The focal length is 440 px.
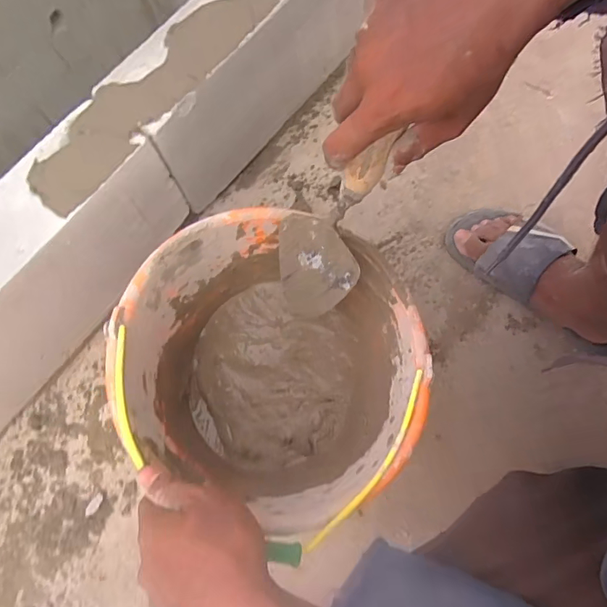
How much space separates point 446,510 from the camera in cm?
58.6

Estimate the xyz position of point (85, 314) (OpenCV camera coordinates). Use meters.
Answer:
(-0.303, 0.016, 0.614)

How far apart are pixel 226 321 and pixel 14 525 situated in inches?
15.34

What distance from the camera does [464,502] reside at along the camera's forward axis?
23.24 inches

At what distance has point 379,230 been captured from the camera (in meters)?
0.692

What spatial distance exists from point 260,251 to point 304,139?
1.034ft

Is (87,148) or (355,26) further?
(355,26)

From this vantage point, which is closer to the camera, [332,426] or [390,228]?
[332,426]

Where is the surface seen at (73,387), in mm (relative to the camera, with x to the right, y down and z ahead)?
(-328, 120, 631)

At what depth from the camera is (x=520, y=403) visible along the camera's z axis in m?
0.619

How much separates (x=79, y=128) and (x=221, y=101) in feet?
0.568

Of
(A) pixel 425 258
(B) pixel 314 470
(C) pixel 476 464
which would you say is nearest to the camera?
(B) pixel 314 470

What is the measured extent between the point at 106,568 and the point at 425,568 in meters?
0.463

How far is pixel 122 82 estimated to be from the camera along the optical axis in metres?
0.514

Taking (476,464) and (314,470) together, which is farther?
(476,464)

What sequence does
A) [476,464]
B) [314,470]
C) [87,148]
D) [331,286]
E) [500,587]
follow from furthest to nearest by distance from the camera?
[476,464]
[314,470]
[87,148]
[331,286]
[500,587]

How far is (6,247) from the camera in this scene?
467 millimetres

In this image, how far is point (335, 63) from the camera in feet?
2.378

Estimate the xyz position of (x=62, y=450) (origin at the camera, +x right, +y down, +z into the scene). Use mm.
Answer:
(-331, 203, 609)

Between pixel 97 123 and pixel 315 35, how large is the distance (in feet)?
1.099

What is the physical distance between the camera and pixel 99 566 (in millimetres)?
568

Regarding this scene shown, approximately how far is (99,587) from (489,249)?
0.680 meters

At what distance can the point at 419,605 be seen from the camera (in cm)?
26.7
